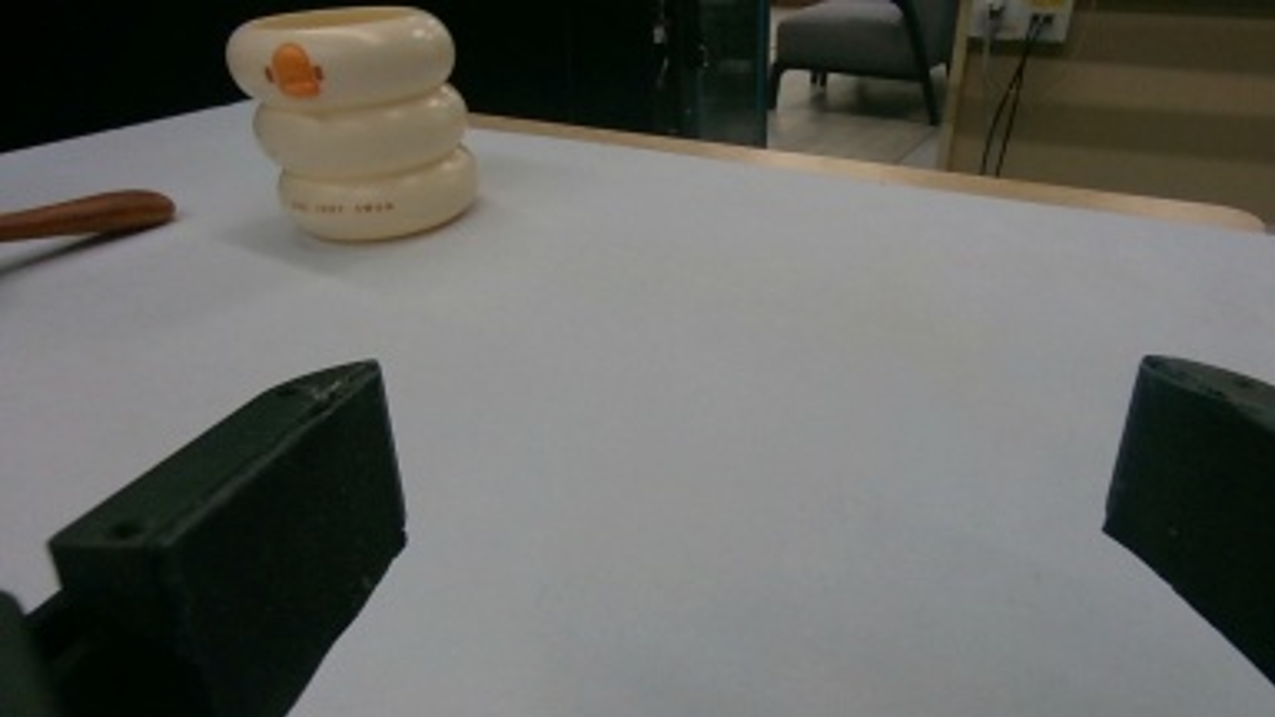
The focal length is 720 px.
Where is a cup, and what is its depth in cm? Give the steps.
Location: (340, 68)
Endpoints: (259, 141), (464, 100)
Apparent size = √((464 - 259)² + (141 - 100)²) = 209 px
Physical size ≈ 9.9 cm
Distance = focal length · physical size / apparent size = 720 · 9.9 / 209 = 34.1 cm
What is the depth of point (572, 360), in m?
0.270
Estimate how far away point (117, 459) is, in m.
0.228
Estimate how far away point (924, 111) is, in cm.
342.1
